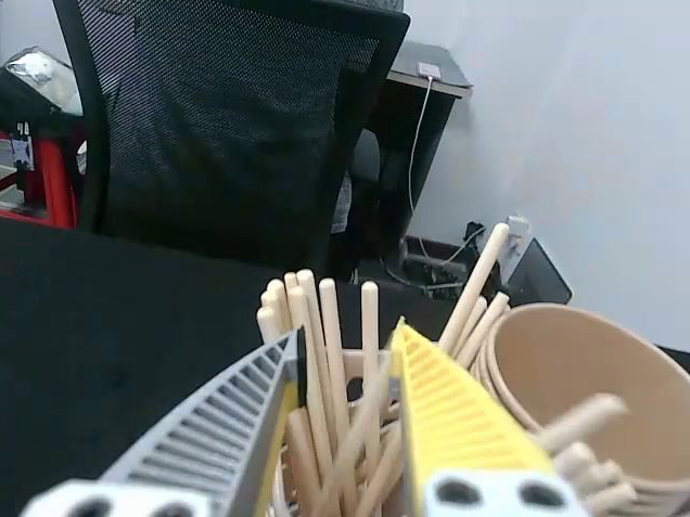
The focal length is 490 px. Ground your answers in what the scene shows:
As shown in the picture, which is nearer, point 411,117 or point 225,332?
point 225,332

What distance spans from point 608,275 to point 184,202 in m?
0.899

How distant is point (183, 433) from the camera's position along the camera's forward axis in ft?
0.288

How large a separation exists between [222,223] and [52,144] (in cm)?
67.5

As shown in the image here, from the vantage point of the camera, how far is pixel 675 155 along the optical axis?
37.53 inches

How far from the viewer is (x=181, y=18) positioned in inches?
23.75

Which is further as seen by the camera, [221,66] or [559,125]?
[559,125]

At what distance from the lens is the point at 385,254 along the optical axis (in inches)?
67.41

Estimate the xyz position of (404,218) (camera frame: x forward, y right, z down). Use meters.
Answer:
(1.624, 0.194, -0.132)

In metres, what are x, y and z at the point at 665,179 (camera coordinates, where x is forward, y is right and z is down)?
(0.970, 0.620, -0.153)

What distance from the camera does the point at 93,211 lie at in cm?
76.4

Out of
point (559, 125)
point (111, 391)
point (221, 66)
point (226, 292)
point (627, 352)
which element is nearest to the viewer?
point (627, 352)

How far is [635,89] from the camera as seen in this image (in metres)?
1.090

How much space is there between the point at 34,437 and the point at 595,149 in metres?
1.256

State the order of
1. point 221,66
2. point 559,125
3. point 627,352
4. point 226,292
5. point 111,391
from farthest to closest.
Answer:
point 559,125 > point 221,66 > point 226,292 > point 111,391 > point 627,352

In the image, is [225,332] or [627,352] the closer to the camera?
[627,352]

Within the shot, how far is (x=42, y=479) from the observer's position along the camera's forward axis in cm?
27.4

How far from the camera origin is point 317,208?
0.773 metres

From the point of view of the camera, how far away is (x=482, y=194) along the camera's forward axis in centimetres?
165.6

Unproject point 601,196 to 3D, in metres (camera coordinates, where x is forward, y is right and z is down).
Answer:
(1.155, 0.591, -0.143)

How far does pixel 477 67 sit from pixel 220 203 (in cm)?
106.6

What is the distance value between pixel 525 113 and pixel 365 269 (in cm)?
69.3

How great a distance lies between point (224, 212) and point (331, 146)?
7.90 inches
